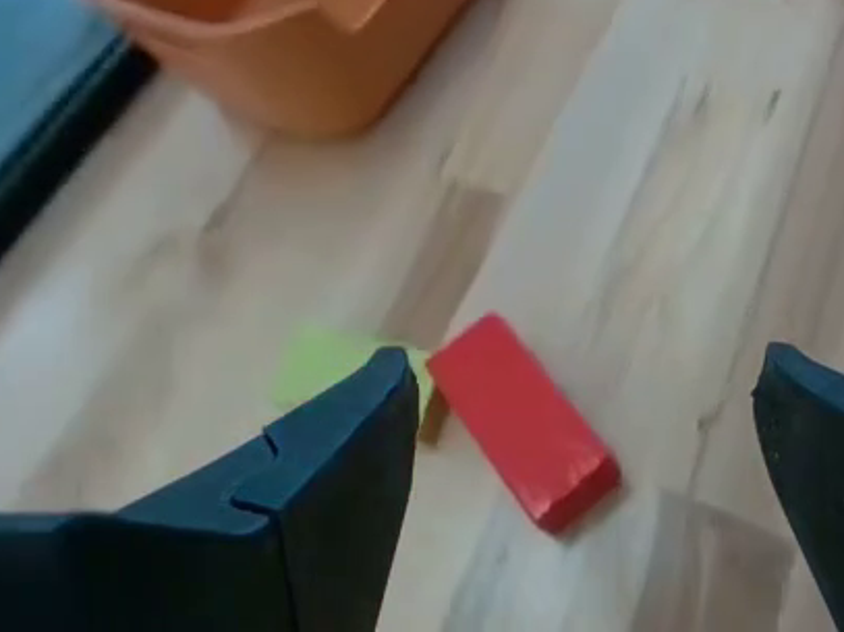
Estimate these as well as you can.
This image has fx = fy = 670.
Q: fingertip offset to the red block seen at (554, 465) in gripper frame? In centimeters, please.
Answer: 0.1 centimetres to the left; 6.3 centimetres down; 6.4 centimetres forward
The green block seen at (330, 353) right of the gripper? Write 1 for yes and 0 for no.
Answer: 0
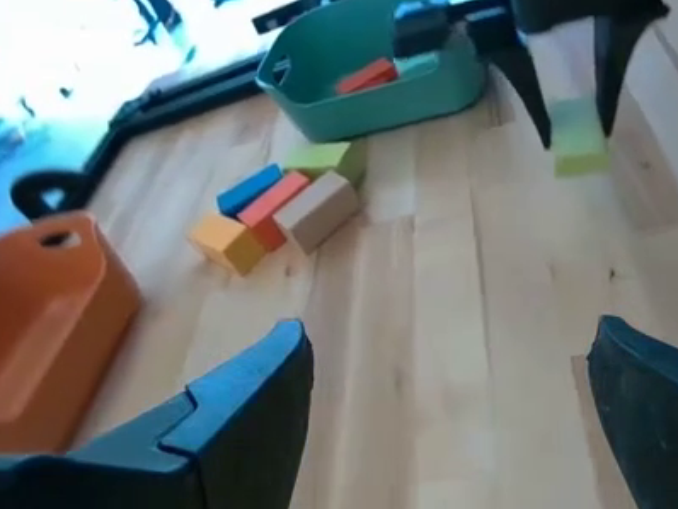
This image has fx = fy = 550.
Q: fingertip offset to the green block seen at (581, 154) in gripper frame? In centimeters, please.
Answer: 9.5 centimetres to the right; 0.0 centimetres up; 22.1 centimetres forward
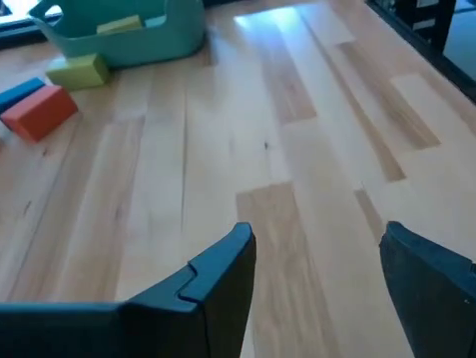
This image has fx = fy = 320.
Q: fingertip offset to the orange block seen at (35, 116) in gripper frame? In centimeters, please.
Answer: 28.1 centimetres to the left; 0.5 centimetres up; 24.9 centimetres forward
